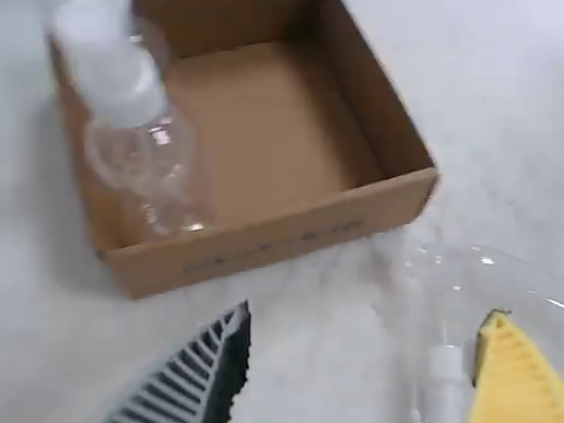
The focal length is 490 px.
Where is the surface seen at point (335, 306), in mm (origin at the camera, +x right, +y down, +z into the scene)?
(26, 46, 239)

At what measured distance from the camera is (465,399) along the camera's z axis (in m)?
0.222

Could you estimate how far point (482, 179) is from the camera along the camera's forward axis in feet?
0.896

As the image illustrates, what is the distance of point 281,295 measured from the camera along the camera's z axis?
241mm

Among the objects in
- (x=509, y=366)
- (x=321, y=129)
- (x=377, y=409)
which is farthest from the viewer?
(x=321, y=129)

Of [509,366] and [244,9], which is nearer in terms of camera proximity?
[509,366]

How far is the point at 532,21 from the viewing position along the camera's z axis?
32.9cm

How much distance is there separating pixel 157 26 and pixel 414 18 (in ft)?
0.540

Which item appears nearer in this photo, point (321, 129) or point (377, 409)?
point (377, 409)

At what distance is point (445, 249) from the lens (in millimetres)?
254

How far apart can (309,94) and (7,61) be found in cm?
18.1

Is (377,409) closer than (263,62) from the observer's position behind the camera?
Yes

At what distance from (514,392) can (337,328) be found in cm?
14.5

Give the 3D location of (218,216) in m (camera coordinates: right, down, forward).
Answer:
(-0.033, 0.003, 0.256)

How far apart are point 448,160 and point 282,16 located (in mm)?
136

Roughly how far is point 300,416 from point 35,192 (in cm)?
17.5

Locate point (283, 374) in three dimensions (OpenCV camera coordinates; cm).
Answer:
(0.1, 7.4, 22.5)

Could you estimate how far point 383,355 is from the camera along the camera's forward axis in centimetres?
22.9

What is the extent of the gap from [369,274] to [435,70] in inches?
5.64

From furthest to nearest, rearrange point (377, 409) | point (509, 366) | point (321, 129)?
1. point (321, 129)
2. point (377, 409)
3. point (509, 366)

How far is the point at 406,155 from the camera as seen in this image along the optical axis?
0.811 feet

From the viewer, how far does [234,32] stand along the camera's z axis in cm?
30.7

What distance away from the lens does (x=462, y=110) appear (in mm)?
294
